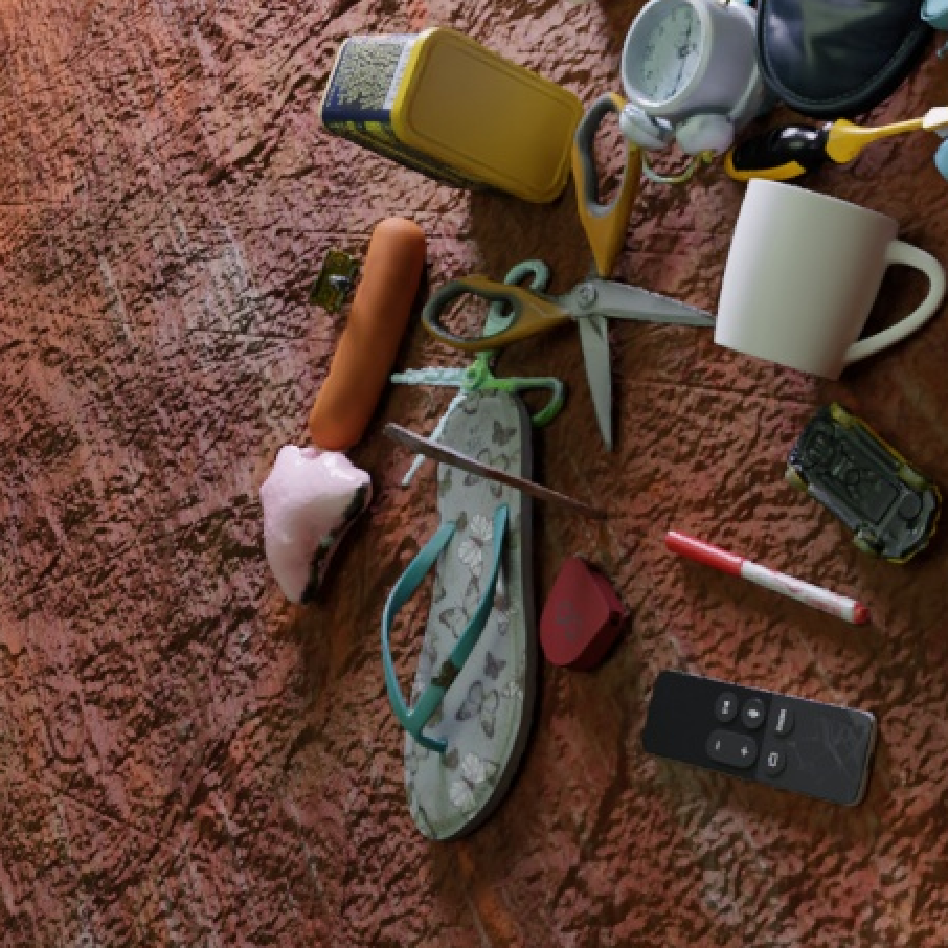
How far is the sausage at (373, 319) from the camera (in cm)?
129.3
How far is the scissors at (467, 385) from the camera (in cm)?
122.3
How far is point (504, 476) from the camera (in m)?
1.063
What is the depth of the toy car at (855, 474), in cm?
96.0
